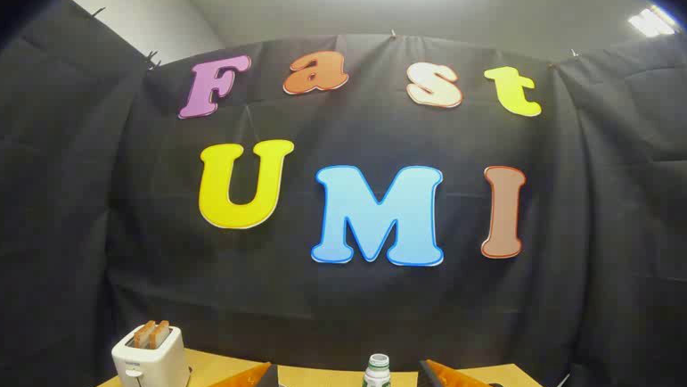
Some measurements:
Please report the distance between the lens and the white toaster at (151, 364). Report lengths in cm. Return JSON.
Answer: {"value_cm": 31.8}
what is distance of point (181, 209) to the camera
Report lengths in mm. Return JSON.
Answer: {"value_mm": 742}
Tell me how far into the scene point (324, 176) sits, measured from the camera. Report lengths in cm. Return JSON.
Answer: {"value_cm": 74.6}
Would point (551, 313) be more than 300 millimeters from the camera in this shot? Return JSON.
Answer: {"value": true}
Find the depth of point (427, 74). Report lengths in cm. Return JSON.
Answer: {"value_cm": 80.7}
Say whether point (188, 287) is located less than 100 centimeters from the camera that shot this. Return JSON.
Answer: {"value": true}
